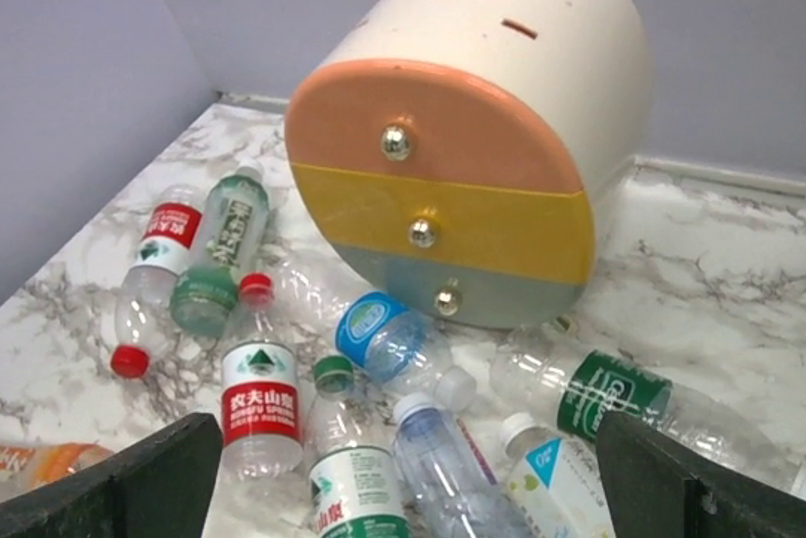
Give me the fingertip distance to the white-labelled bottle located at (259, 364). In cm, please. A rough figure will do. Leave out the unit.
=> 39
